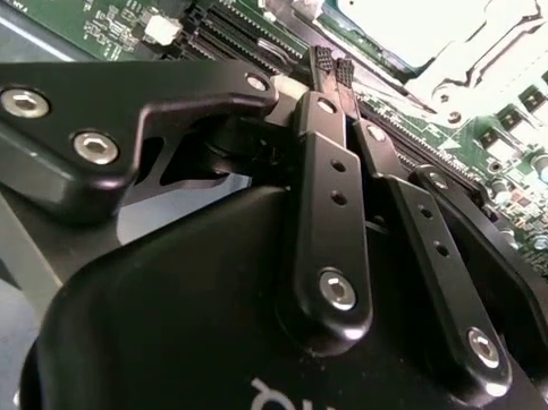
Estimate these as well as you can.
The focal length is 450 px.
Question: Which sits further from the lens, the surface at (153, 126) or the surface at (118, 381)?
Answer: The surface at (153, 126)

Question: Which sits further from the lens, the surface at (70, 10) or the surface at (309, 233)?
Answer: The surface at (70, 10)

Question: ok so the surface at (466, 165) and the surface at (507, 302), which one is further away from the camera in this shot
Answer: The surface at (466, 165)

Question: How far is the surface at (95, 154) from where the picture was taken?
Answer: 0.074 metres

Question: How long would a straight line from the surface at (466, 165) to the surface at (153, 126) be?
Answer: 0.139 metres

